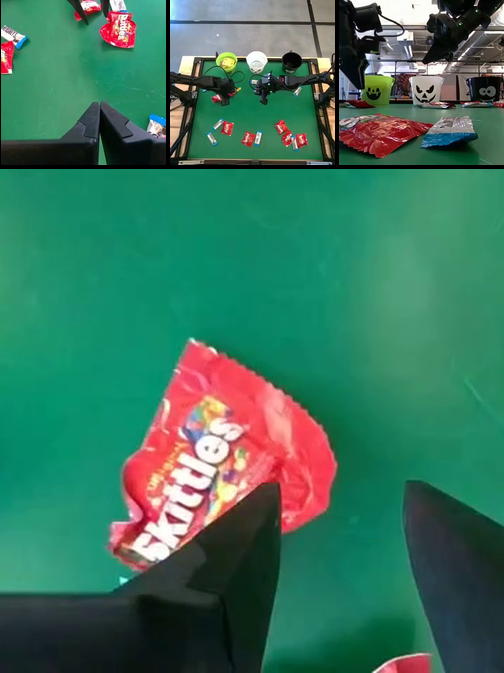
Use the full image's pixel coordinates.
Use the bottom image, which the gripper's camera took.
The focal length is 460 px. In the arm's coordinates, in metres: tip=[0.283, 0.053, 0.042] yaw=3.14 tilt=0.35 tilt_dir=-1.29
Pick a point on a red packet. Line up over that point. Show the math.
Red packet: pixel (219, 461)
Where the gripper would land: (351, 478)
Error right in the image ≈ -0.043 m
Error up in the image ≈ 0.008 m
Image right, in the arm's axes = (cos(yaw), sin(yaw)) = (cos(3.14), sin(3.14)) = (-1.000, 0.002)
Image up, in the arm's axes = (-sin(yaw), cos(yaw)) = (-0.002, -1.000)
Move = error right × image right + error up × image up = -0.043 × (-1.000, 0.002) + 0.008 × (-0.002, -1.000) = (0.043, -0.008) m
New position = tip + move = (0.283, 0.053) + (0.043, -0.008) = (0.326, 0.045) m
Length of the move = √(0.043² + (-0.008)²) = 0.044 m
Lined up before the move (within 0.02 m)? 0.044 ≥ 0.02, so no
